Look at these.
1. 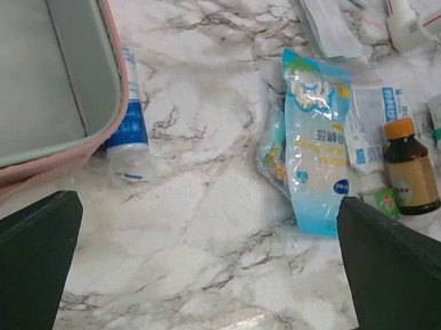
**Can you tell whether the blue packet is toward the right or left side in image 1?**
right

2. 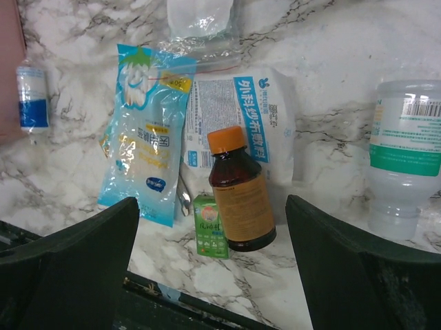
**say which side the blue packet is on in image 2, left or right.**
left

